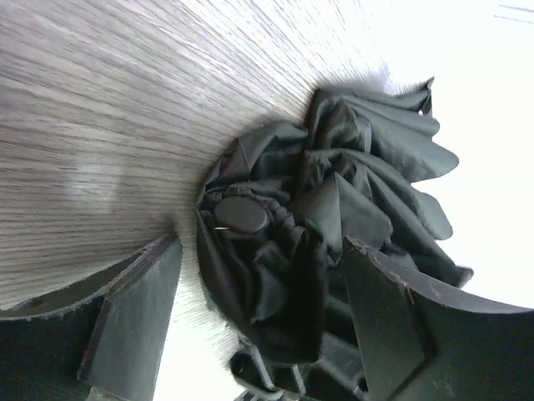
Looking at this picture, how long is the smooth oval black cap in cm? Answer in JSON.
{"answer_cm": 2.2}
The umbrella or the smooth oval black cap: which one is farther away from the camera? Answer in JSON.
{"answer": "umbrella"}
